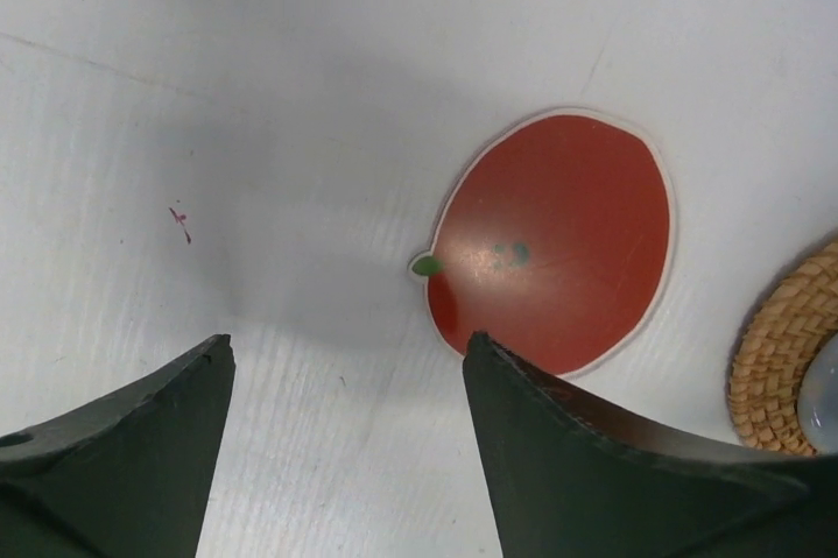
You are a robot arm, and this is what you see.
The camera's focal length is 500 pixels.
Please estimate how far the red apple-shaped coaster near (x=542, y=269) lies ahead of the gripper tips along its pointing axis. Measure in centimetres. 2.2 cm
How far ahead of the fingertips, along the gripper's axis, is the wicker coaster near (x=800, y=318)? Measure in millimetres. 13 mm
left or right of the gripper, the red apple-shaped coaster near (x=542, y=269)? Right
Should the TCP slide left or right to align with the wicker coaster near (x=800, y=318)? Right
